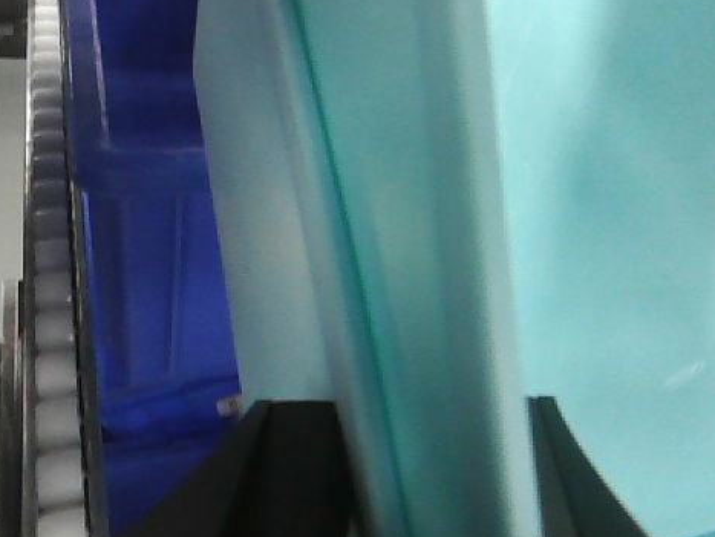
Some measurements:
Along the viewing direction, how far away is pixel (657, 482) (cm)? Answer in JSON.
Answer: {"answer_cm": 22.1}
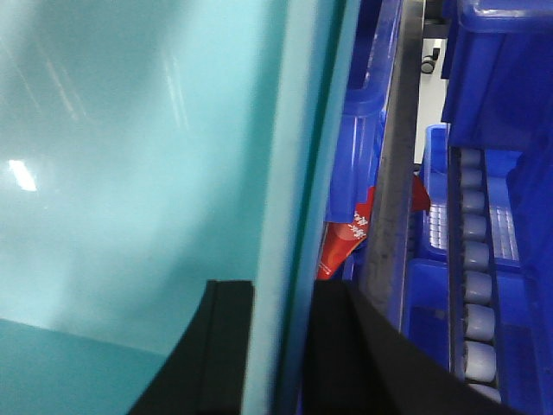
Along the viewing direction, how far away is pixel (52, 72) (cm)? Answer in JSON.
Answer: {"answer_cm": 20.4}
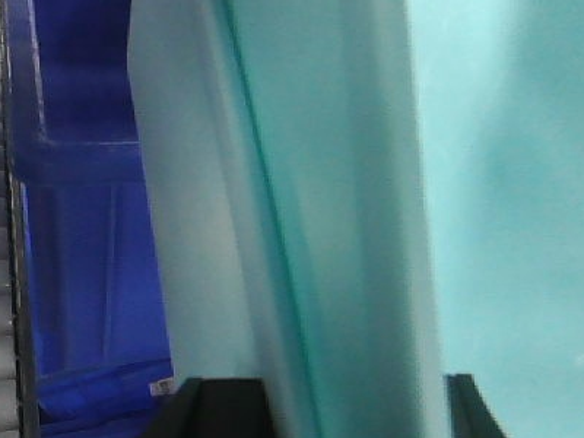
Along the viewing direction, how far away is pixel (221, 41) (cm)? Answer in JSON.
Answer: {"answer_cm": 11.2}
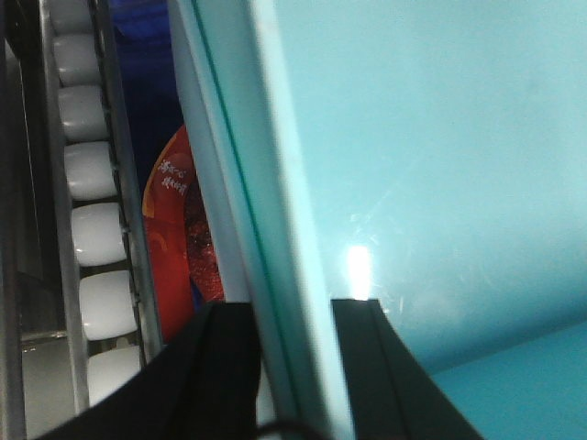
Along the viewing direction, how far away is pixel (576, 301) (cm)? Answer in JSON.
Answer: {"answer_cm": 23.2}
